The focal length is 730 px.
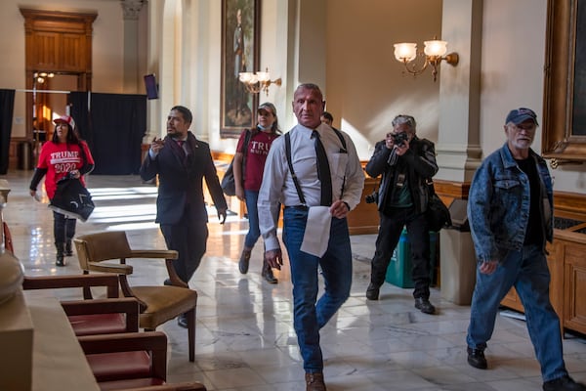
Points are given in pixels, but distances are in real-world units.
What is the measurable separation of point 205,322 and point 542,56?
3338 millimetres

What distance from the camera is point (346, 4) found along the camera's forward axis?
1034 cm

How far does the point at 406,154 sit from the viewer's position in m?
5.73

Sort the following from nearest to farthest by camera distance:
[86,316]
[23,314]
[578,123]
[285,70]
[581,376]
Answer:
[23,314] < [86,316] < [581,376] < [578,123] < [285,70]

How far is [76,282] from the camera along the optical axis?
362cm

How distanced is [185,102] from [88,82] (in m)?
7.48

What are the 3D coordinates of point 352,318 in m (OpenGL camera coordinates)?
(0.45, -0.93, -5.52)

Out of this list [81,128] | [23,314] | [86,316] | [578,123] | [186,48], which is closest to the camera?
[23,314]

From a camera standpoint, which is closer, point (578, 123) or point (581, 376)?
point (581, 376)

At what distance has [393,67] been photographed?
35.4 feet

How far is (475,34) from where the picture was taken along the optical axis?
6.43 meters

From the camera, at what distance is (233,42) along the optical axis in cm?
1259

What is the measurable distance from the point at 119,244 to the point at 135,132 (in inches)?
700

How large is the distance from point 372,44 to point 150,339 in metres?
8.63

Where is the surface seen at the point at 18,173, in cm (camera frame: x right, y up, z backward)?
(-756, 60, -2005)

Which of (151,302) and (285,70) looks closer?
(151,302)

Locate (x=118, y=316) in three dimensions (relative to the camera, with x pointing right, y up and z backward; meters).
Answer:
(-0.88, -0.61, -3.69)

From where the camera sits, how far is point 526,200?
12.9ft

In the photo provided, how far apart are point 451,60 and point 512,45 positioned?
0.64 m

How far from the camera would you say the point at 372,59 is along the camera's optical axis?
34.9ft

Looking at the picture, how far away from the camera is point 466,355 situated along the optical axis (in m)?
4.63

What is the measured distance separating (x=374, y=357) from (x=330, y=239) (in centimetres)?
107

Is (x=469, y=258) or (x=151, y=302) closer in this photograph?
(x=151, y=302)
